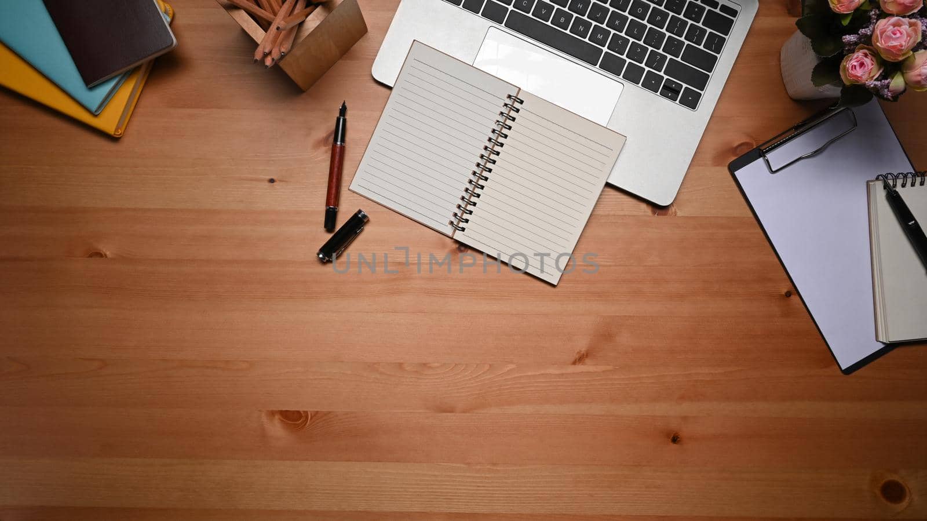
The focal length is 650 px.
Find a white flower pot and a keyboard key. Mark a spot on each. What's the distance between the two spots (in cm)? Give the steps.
White flower pot: pixel (802, 69), depth ≈ 58.6 cm
Keyboard key: pixel (554, 37), depth ≈ 59.8 cm
Gap in the image plane ≈ 22.5 cm
Depth gap = 59.8 − 58.6 = 1.2 cm
Straight-line distance = √(gap in the image plane² + depth gap²) = √(22.5² + 1.2²) = 22.5 cm
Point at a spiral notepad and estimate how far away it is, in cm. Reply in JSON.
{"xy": [486, 162], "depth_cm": 60.3}
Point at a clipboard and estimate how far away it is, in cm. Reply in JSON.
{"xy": [826, 217], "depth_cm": 60.3}
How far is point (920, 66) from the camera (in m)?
0.493
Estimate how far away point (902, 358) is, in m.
0.603
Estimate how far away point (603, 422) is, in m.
0.603
